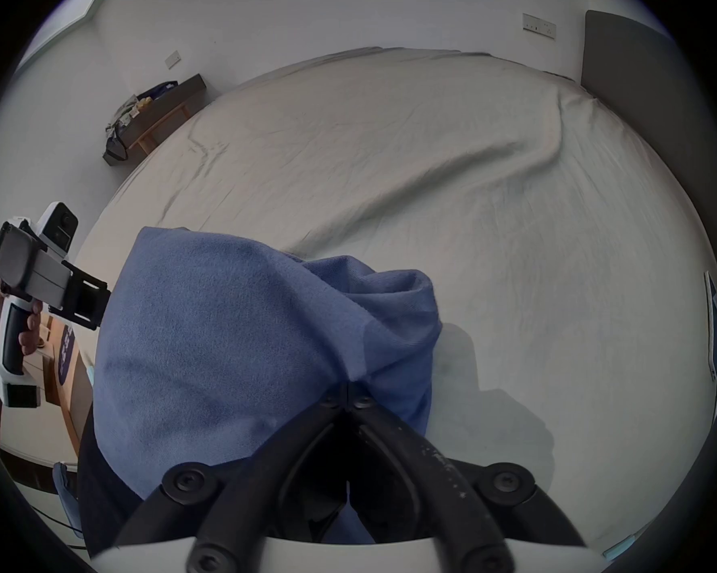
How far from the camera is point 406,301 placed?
0.344 ft

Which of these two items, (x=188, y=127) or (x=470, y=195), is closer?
(x=470, y=195)

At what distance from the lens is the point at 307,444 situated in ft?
0.198

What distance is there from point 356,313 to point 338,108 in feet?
1.158

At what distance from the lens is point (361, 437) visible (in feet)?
0.237

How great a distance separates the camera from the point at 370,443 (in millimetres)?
66

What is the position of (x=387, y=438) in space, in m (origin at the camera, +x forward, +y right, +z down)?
(0.063, 0.010, 0.049)

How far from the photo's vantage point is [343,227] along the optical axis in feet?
0.540

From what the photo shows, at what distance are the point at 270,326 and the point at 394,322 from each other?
0.059m

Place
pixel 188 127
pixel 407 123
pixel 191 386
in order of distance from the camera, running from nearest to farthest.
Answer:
pixel 191 386 < pixel 407 123 < pixel 188 127

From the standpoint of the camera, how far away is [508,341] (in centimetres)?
11.0

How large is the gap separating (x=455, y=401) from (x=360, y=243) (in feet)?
0.378

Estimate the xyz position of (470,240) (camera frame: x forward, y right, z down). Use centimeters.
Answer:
(14.2, 7.6, -3.1)

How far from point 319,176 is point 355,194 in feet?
0.171

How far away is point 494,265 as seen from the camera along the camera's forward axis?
0.131 meters

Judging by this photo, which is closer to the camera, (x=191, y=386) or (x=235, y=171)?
(x=191, y=386)

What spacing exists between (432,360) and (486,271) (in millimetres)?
67

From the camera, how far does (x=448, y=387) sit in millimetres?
106

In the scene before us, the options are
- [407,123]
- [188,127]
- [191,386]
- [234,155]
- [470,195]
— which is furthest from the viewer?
[188,127]

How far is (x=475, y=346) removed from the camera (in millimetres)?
113

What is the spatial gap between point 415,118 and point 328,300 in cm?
27.0

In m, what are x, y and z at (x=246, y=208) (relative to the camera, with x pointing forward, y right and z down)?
(0.203, -0.112, -0.079)
